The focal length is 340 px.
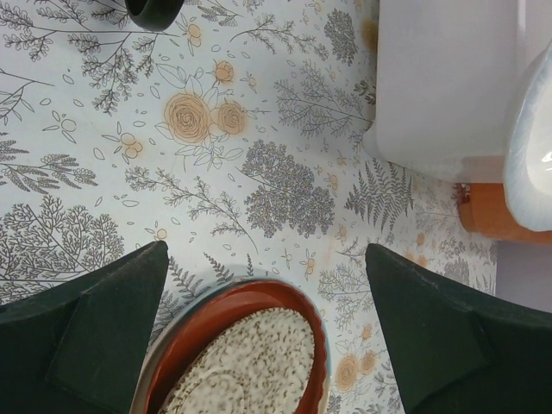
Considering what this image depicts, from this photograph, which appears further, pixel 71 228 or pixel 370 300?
pixel 370 300

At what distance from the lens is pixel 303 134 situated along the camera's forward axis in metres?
0.346

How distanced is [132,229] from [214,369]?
0.121 meters

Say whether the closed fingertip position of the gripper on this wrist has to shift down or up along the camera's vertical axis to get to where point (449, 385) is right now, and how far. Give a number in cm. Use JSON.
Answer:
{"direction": "down", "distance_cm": 2.4}

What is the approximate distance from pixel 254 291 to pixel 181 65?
0.191m

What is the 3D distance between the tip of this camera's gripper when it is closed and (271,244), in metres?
0.169

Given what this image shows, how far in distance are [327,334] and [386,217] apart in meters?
0.183

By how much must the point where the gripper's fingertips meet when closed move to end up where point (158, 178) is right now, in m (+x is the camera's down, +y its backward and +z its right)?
(-0.042, -0.101, -0.081)

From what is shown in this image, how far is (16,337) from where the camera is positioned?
6.2 centimetres

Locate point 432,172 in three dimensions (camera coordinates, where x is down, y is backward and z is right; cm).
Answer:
(-4.9, -44.6, 21.7)

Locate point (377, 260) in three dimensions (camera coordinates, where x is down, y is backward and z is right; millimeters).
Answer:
(20, -135, 43)

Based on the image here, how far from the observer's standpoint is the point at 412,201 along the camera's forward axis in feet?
1.590

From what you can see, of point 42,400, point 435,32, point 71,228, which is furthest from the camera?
point 435,32

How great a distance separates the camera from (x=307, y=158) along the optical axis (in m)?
0.349

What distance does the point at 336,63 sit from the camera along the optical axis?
0.380m

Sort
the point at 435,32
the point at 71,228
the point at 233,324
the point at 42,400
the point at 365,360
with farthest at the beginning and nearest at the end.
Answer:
the point at 365,360 > the point at 435,32 > the point at 233,324 > the point at 71,228 > the point at 42,400

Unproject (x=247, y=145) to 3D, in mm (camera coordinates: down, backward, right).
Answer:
(-58, -301, -20)

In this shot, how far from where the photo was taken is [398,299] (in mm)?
113

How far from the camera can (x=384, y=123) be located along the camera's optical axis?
1.238 feet

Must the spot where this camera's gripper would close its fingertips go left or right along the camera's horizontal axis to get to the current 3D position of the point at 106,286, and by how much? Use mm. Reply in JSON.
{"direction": "left", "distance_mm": 45}

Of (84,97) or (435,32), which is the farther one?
(435,32)

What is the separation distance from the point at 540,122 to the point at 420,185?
290 mm

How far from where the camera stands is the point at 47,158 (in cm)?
20.6

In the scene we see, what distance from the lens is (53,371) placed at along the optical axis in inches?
2.85

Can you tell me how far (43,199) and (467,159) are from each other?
0.357m

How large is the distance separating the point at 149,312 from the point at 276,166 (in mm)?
216

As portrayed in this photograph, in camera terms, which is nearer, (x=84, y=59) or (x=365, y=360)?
(x=84, y=59)
